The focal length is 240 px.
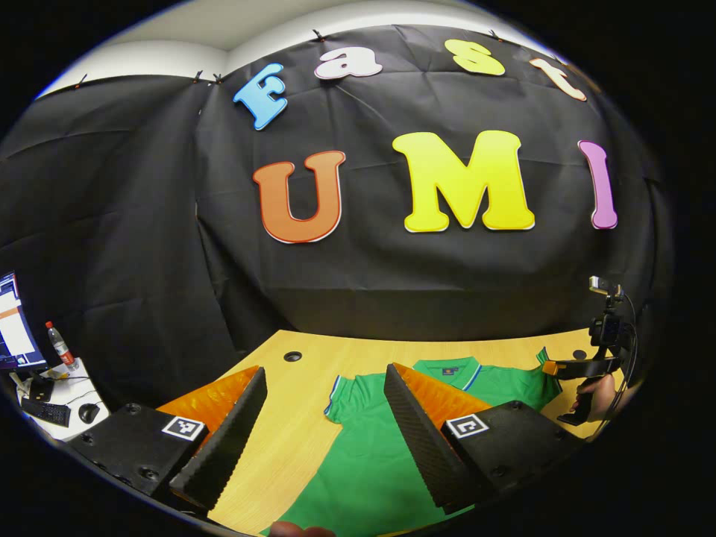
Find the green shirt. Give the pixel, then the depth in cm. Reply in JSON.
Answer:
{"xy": [369, 447], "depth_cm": 27.4}

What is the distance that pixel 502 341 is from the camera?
0.560 meters

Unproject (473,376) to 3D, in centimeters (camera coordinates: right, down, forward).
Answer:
(26.4, 26.5, 43.5)

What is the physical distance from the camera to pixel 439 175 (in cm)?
52.3

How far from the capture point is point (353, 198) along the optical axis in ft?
1.978

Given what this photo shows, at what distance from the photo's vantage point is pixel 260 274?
2.344 feet

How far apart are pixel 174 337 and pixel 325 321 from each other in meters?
0.547

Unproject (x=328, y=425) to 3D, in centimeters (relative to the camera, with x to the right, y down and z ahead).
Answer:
(-4.2, 31.4, 33.4)

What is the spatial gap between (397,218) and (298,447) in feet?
1.941

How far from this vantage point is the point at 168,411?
0.063 m

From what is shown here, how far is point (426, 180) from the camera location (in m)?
0.535

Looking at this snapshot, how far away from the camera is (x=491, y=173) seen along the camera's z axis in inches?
18.77

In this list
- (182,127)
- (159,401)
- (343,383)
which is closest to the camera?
(343,383)

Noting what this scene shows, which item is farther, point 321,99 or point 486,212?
point 321,99

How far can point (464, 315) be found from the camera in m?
0.578

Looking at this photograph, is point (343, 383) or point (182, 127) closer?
point (343, 383)

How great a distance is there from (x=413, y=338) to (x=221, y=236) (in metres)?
0.716

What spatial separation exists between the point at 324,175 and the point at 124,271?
718 mm
